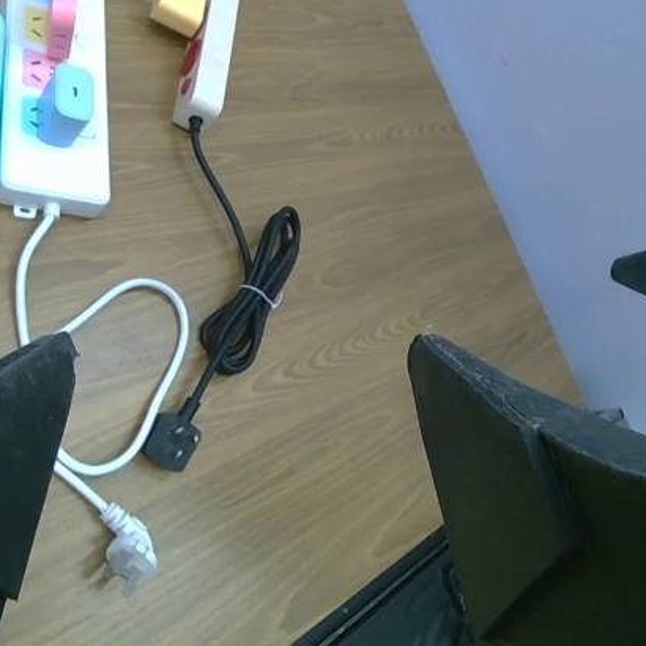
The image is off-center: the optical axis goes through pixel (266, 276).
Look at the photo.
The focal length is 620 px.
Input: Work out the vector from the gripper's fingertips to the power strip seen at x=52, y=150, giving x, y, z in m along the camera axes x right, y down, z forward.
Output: (-0.149, -0.108, 0.295)
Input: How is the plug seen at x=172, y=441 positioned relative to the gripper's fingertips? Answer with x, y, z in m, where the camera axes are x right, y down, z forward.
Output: (-0.060, 0.099, 0.282)
